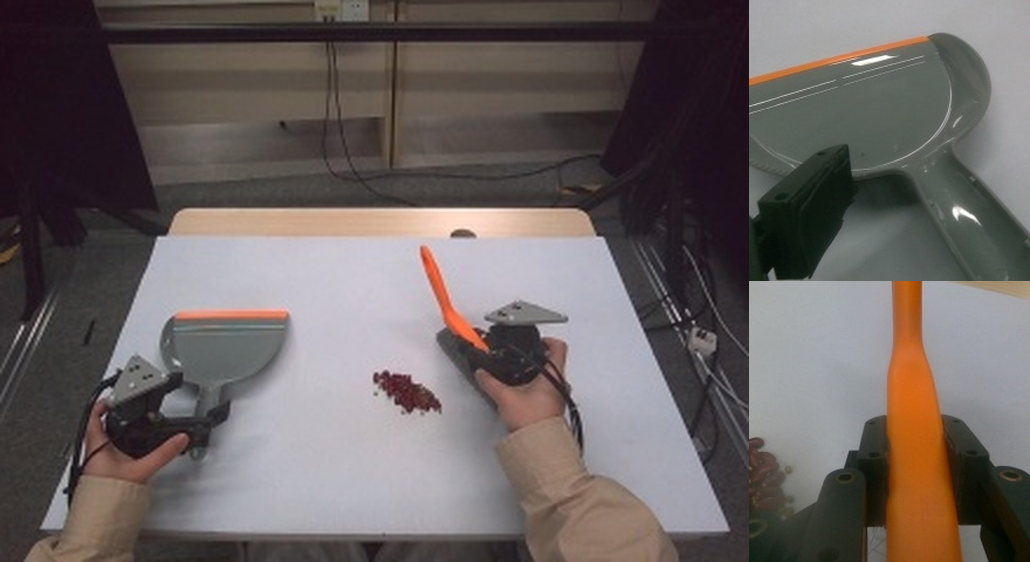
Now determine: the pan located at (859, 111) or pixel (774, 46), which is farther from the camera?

Pixel (774, 46)

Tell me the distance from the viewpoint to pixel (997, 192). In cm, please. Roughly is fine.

~15 centimeters

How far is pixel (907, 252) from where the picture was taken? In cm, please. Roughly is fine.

~13 centimeters

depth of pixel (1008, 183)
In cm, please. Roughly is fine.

~15 centimeters

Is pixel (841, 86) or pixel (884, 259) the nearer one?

Pixel (884, 259)

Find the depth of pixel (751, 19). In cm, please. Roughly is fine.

~29 centimeters

